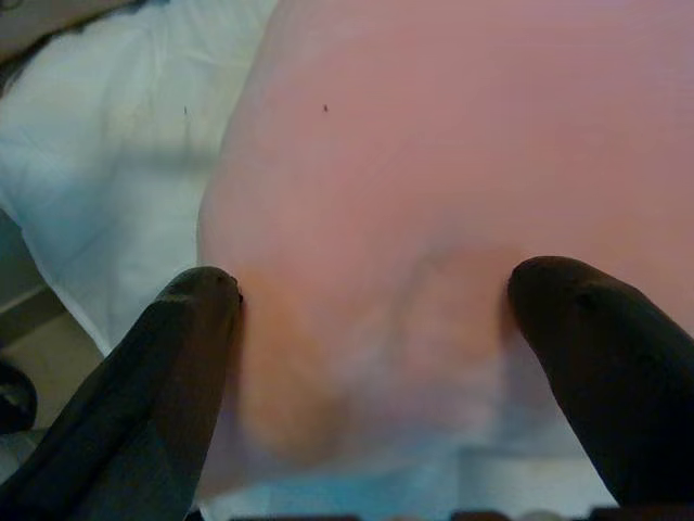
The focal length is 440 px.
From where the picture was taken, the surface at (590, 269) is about 3.4 inches away.
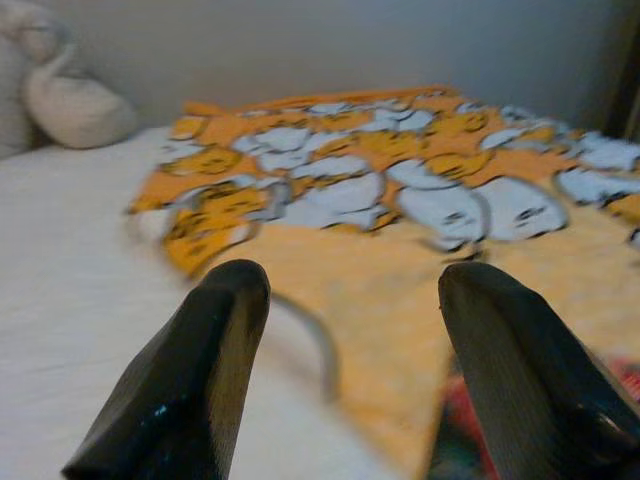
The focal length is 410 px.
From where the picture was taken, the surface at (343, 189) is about 23.0 inches away.
